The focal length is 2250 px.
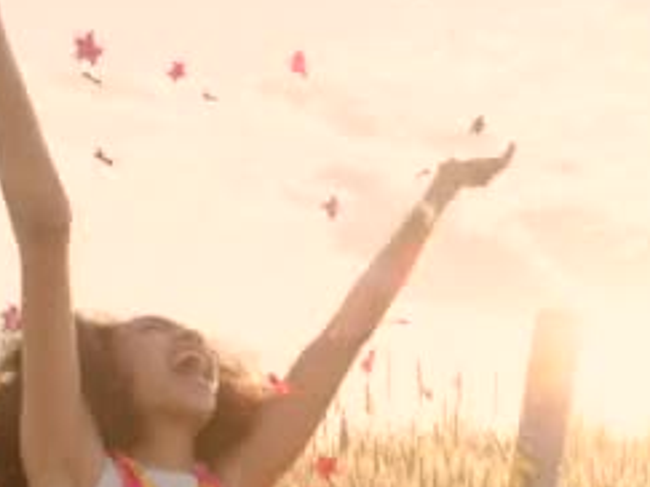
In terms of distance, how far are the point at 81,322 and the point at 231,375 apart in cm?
36

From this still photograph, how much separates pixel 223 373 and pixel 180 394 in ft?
1.34

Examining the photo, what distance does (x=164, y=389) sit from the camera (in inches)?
167

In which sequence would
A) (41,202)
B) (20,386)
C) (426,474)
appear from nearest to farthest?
1. (41,202)
2. (20,386)
3. (426,474)

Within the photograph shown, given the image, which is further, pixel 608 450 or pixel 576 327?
pixel 608 450

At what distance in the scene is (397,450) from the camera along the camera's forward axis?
11.1 meters

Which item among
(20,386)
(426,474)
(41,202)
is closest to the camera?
(41,202)

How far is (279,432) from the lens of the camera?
460 centimetres

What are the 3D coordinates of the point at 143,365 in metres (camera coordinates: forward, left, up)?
(4.27, 0.34, -0.23)

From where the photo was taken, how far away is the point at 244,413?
464 cm

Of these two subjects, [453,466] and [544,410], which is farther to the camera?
[453,466]

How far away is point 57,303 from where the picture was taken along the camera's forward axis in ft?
12.8

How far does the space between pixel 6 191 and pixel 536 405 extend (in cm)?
100

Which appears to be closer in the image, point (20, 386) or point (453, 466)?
point (20, 386)

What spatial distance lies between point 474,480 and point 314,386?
16.6 ft

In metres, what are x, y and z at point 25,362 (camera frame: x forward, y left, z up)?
(3.99, 0.52, -0.21)

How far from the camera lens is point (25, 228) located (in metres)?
3.86

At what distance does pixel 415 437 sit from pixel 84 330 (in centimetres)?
784

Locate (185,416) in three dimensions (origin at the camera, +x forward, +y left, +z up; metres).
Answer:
(4.29, 0.26, -0.33)

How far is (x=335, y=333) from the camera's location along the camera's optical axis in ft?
15.3

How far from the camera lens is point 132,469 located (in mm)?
4160

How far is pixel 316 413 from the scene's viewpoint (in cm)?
463

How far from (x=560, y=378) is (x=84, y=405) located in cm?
90
